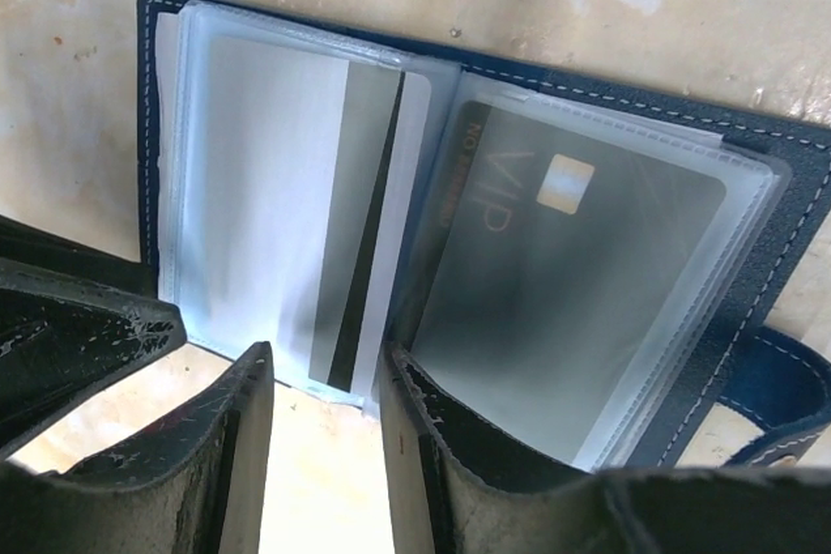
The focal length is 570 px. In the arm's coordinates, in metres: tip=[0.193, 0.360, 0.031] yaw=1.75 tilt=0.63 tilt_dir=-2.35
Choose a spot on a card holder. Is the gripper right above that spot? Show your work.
Card holder: pixel (800, 396)
Where the gripper would land: (332, 344)
Error right in the image ≈ 0.104 m
Error up in the image ≈ 0.008 m, after correcting for the viewing angle (in raw pixels, the point is below the landing spot)
Image right, in the arm's axes = (cos(yaw), sin(yaw)) = (cos(1.75), sin(1.75)) = (-0.178, 0.984)
Image up, in the arm's axes = (-sin(yaw), cos(yaw)) = (-0.984, -0.178)
Move = error right × image right + error up × image up = 0.104 × (-0.178, 0.984) + 0.008 × (-0.984, -0.178) = (-0.026, 0.101) m
Goal = tip + move = (0.193, 0.360) + (-0.026, 0.101) = (0.167, 0.461) m
Distance to move = √((-0.026)² + 0.101²) = 0.104 m
Lined up (within 0.02 m)? 0.104 ≥ 0.02, so no
